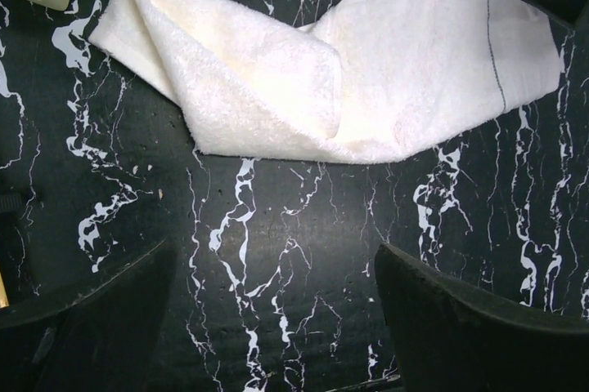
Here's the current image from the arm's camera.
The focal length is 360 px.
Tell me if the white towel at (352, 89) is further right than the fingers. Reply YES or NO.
YES

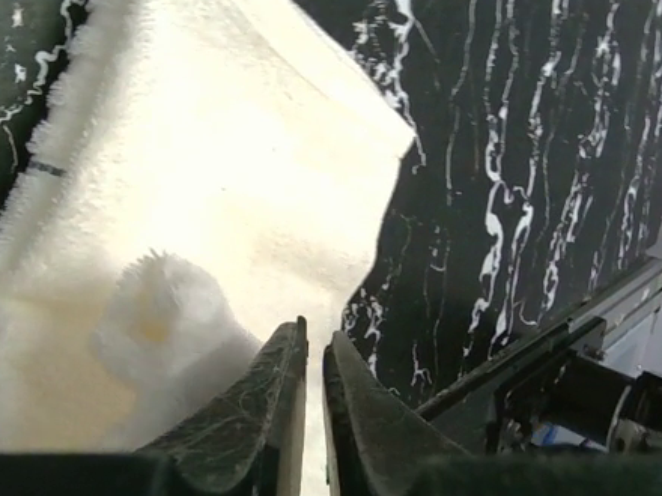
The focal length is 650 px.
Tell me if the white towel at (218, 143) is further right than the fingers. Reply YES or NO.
NO

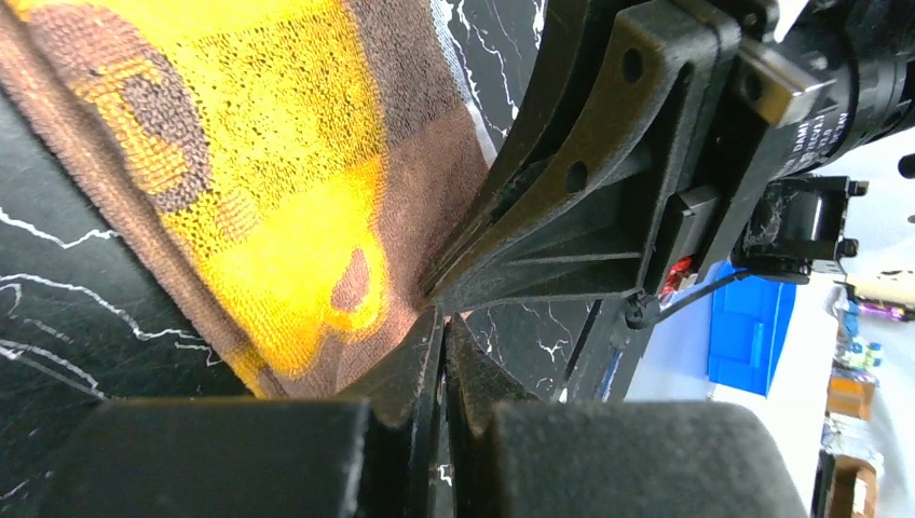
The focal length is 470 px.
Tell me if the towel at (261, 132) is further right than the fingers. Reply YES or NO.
NO

